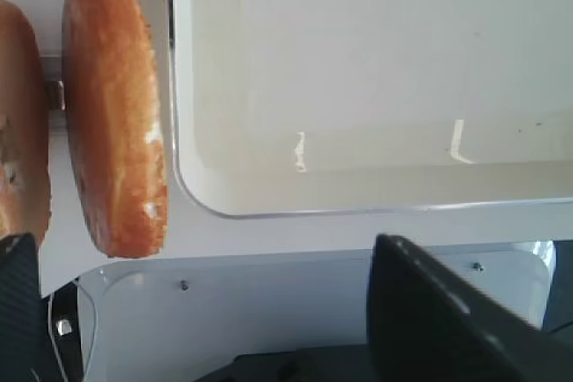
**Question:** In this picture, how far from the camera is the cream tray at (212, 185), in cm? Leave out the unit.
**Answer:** 26.8

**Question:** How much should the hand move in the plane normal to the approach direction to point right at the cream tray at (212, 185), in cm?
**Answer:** 0.6 right, 5.5 down

